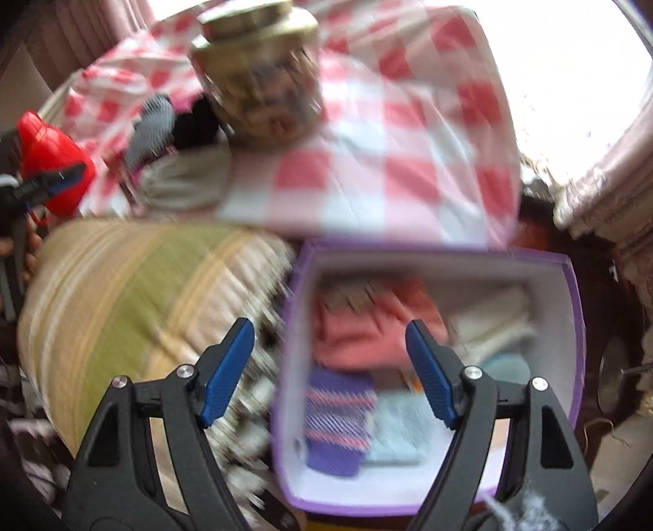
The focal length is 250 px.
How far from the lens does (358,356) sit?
0.719ft

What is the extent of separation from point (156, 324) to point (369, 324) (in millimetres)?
180

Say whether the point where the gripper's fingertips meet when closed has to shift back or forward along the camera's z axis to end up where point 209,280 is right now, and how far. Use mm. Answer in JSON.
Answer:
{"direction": "forward", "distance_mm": 45}

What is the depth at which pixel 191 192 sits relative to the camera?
0.801ft

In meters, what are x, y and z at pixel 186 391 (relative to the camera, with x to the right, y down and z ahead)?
(-0.046, 0.043, 0.063)

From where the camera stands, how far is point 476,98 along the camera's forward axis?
0.763ft

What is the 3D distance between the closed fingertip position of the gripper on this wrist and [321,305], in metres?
0.113

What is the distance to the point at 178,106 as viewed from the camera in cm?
32.8

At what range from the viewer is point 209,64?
0.510 feet

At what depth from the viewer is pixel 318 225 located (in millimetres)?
231

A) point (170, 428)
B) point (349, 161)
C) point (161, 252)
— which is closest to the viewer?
point (170, 428)

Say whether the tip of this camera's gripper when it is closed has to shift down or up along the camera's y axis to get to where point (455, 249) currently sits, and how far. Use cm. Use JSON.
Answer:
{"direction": "up", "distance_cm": 4.4}

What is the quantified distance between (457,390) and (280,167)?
252mm

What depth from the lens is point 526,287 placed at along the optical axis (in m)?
0.255

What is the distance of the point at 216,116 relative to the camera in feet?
0.800

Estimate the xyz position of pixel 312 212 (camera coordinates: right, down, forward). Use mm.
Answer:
(-17, -44, 236)

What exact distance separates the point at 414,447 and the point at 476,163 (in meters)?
0.341

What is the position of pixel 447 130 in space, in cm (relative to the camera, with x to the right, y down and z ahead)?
(13.2, -14.2, 23.3)

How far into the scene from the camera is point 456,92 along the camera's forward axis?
235 millimetres

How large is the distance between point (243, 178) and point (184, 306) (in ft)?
0.508

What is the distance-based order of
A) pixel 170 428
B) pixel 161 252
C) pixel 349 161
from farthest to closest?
pixel 349 161 → pixel 161 252 → pixel 170 428

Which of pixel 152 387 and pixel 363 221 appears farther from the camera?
pixel 363 221

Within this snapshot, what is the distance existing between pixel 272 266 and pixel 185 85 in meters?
0.458

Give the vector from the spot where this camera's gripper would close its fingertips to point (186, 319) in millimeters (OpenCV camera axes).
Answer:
(-101, 6, 22)

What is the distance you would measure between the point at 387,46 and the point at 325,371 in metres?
0.424

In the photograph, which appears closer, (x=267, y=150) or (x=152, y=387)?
(x=152, y=387)
